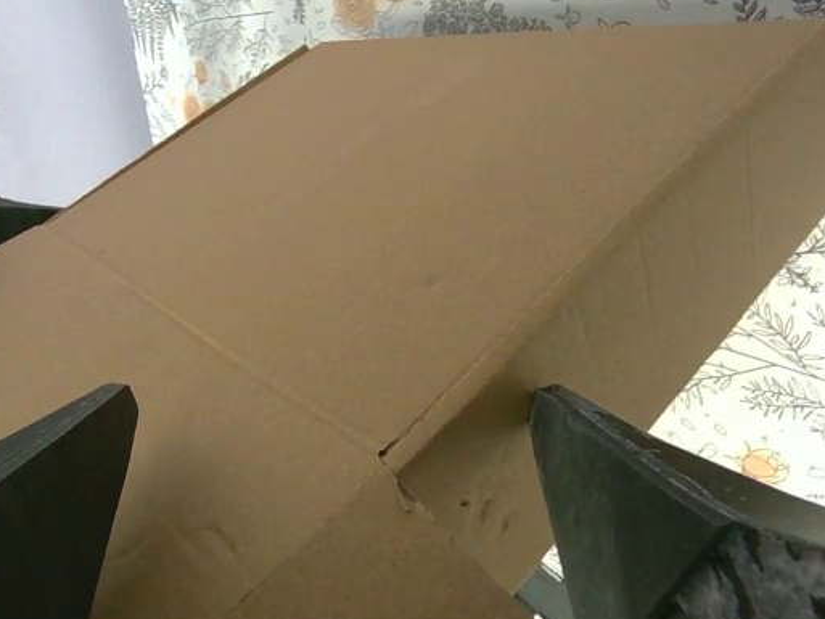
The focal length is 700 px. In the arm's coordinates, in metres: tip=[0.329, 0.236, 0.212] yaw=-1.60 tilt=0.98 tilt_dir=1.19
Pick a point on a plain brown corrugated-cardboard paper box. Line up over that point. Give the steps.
Plain brown corrugated-cardboard paper box: pixel (467, 219)
Spot straight below the gripper: (330, 389)
Error right in the picture ~ -0.021 m (measured parallel to the ground, though from here the point appears right of the landing spot)
Error up in the picture ~ 0.014 m
Picture right, in the arm's axes = (cos(yaw), sin(yaw)) = (cos(-1.60), sin(-1.60)) = (-0.029, -1.000)
Picture up, in the arm's axes = (-sin(yaw), cos(yaw)) = (1.000, -0.029)
Move = error right * picture right + error up * picture up = -0.021 * (-0.029, -1.000) + 0.014 * (1.000, -0.029) = (0.015, 0.021) m
Goal = tip + move = (0.329, 0.236) + (0.015, 0.021) = (0.344, 0.257) m
Length of the move = sqrt(0.015**2 + 0.021**2) = 0.026 m
Lined up before the move (within 0.02 m)? 0.026 >= 0.02, so no
